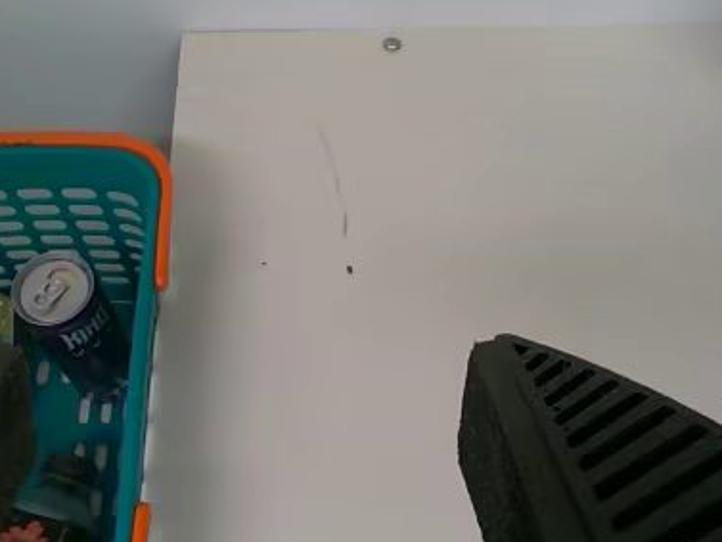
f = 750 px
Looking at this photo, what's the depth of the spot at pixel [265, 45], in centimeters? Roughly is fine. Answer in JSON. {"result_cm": 60}
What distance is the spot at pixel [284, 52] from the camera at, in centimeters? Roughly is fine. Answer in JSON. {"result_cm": 60}
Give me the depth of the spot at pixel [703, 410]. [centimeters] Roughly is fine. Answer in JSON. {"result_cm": 47}
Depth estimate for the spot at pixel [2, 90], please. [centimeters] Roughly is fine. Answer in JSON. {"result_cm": 63}
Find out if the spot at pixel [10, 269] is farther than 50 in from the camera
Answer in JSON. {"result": false}
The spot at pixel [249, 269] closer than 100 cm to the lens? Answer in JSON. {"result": true}
